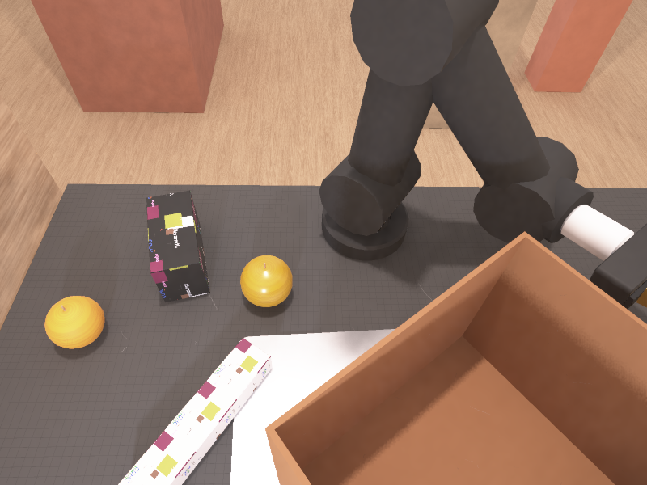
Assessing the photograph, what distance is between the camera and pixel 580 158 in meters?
1.809

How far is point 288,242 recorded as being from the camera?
690 millimetres

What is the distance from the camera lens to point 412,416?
53.0 centimetres

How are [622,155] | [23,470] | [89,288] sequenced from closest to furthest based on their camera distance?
[23,470] → [89,288] → [622,155]

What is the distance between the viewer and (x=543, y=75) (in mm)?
2016

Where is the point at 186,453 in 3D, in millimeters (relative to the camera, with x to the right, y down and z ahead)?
(-145, 224, 466)

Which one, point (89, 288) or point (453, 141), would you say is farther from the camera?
point (453, 141)

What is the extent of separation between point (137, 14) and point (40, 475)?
1.556 metres

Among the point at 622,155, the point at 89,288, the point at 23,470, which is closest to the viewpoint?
the point at 23,470

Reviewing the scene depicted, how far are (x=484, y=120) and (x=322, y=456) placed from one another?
413 mm

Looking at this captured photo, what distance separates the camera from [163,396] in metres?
0.540

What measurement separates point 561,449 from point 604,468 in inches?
1.72

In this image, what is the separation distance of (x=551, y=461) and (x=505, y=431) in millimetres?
55

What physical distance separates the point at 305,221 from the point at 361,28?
0.351 metres

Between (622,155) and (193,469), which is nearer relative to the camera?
(193,469)

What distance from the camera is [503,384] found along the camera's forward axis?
0.557 metres

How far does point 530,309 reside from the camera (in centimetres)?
46.7

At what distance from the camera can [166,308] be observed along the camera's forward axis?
2.011 ft

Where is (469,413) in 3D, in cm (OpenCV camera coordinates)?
(17.7, 20.7, 53.4)

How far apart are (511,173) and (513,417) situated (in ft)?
0.967

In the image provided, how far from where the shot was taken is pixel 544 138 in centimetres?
59.5

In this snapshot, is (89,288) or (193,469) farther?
(89,288)

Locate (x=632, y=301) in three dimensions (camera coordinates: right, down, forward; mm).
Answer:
(336, 64, 480)
